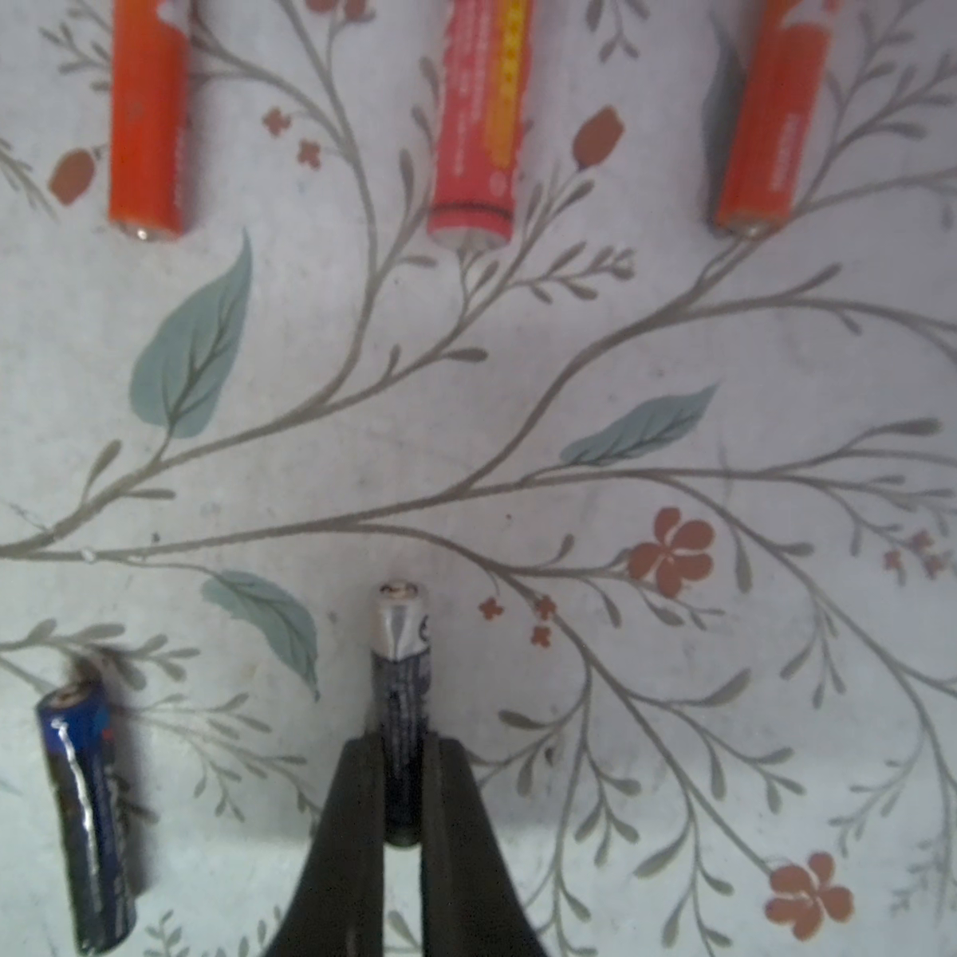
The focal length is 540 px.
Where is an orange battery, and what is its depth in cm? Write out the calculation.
Position in the image: (793, 45)
Endpoints: (742, 106), (809, 121)
Apparent size = √((809 - 742)² + (121 - 106)²) = 69 px
Physical size ≈ 1.0 cm
Distance = focal length × physical size / apparent size = 540 × 1.0 / 69 = 7.8 cm
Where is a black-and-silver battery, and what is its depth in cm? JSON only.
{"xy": [76, 709], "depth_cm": 8.8}
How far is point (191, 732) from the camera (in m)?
0.098
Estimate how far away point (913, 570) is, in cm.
10.3
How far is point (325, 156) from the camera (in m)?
0.088
